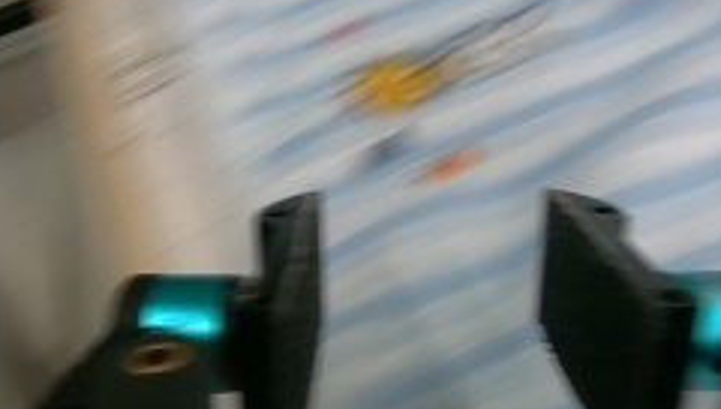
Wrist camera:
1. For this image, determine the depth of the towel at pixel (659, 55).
That's 17.5 centimeters.
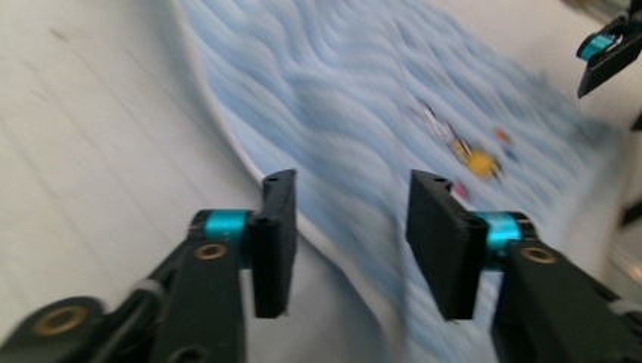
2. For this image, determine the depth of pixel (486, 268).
That's 7.6 centimeters.
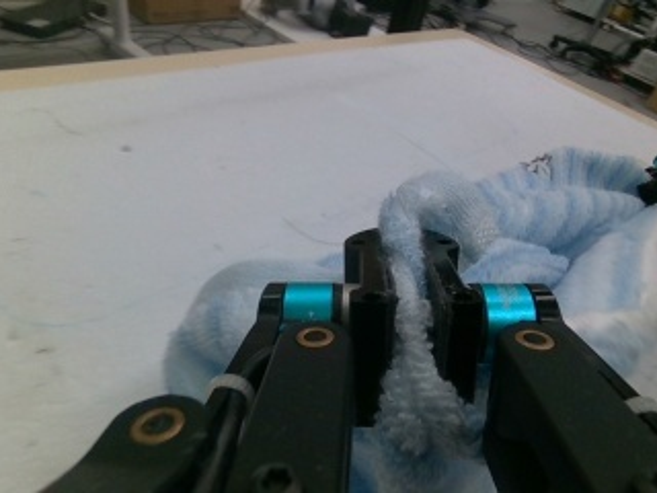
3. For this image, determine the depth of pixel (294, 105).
That's 36.1 centimeters.
